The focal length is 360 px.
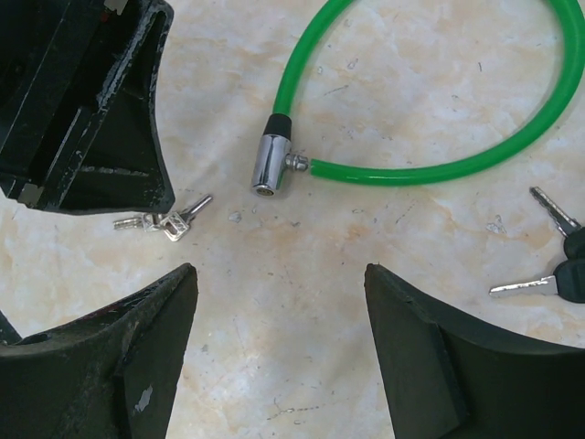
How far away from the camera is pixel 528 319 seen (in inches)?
8.32

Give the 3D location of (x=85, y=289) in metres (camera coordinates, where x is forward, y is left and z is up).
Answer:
(0.257, 0.150, -0.048)

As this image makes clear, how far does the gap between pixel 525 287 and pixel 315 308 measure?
0.420 feet

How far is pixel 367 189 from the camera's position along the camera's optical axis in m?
0.245

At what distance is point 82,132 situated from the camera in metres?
0.142

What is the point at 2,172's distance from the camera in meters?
0.130

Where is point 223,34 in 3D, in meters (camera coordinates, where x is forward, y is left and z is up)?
(0.296, 0.057, 0.157)

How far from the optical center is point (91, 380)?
0.069 m

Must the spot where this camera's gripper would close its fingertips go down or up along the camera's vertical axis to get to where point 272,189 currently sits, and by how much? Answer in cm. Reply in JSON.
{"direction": "up", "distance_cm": 4.1}

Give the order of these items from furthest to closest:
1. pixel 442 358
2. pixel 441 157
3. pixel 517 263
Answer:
pixel 441 157 → pixel 517 263 → pixel 442 358

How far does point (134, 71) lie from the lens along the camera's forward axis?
0.150 meters

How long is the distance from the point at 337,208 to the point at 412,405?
0.160 metres

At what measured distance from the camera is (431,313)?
9.3cm

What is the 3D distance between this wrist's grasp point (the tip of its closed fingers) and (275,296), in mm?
92

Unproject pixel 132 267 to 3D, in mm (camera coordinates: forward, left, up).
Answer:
(256, 115, -32)

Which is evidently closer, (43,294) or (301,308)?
(301,308)

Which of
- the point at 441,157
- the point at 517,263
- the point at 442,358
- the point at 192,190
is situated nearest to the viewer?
the point at 442,358

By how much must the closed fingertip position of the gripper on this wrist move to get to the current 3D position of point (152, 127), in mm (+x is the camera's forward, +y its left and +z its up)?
(25, 65, 66)

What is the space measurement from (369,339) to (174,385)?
13.4 centimetres

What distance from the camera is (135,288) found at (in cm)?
25.2

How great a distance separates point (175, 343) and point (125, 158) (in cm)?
10.3

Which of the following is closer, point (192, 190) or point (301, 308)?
point (301, 308)

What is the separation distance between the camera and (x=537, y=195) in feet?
0.746

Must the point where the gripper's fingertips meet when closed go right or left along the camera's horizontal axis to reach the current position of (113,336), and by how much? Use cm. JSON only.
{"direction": "left", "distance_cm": 3.6}

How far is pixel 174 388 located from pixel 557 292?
21.7 cm

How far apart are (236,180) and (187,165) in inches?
1.61
